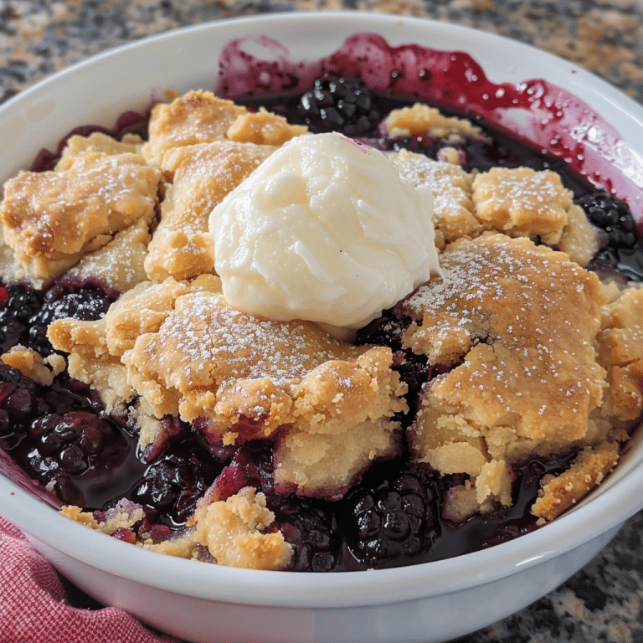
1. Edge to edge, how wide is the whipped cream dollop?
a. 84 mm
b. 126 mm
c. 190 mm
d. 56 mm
d.
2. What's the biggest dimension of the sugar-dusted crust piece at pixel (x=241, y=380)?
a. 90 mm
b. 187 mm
a.
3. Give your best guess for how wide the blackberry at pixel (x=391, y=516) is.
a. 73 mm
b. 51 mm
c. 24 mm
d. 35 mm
c.
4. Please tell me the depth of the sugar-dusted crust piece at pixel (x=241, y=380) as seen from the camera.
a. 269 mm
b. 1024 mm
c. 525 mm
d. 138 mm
a.
